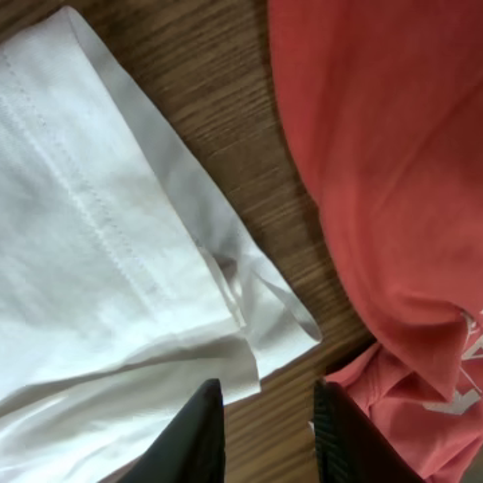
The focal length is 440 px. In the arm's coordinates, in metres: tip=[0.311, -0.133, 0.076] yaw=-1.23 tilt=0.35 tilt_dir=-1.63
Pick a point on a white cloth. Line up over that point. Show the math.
White cloth: at (55, 310)
Going straight down, the gripper lands at: (209, 221)
Offset right in the picture ≈ -0.055 m
Offset up in the picture ≈ -0.014 m
Picture right, in the arm's axes = (cos(yaw), sin(yaw)) = (cos(-1.23), sin(-1.23)) = (0.334, -0.942)
Picture up, in the arm's axes = (-sin(yaw), cos(yaw)) = (0.942, 0.334)
Move = offset right · picture right + offset up · picture up = -0.055 · (0.334, -0.942) + (-0.014) · (0.942, 0.334) = (-0.032, 0.047) m
Target = tip + move = (0.311, -0.133) + (-0.032, 0.047) = (0.279, -0.086) m
Length of the move = √((-0.032)² + 0.047²) = 0.057 m
Lined up before moving (within 0.02 m)? 0.057 ≥ 0.02, so no
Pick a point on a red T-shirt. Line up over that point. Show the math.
Red T-shirt: at (468, 106)
Going straight down, the gripper lands at: (209, 221)
Offset right in the picture ≈ 0.089 m
Offset up in the picture ≈ 0.039 m
Picture right, in the arm's axes = (cos(yaw), sin(yaw)) = (cos(-1.23), sin(-1.23)) = (0.334, -0.942)
Picture up, in the arm's axes = (-sin(yaw), cos(yaw)) = (0.942, 0.334)
Move = offset right · picture right + offset up · picture up = 0.089 · (0.334, -0.942) + 0.039 · (0.942, 0.334) = (0.066, -0.071) m
Target = tip + move = (0.311, -0.133) + (0.066, -0.071) = (0.377, -0.204) m
Length of the move = √(0.066² + (-0.071)²) = 0.097 m
Lined up before moving (within 0.02 m)? 0.097 ≥ 0.02, so no
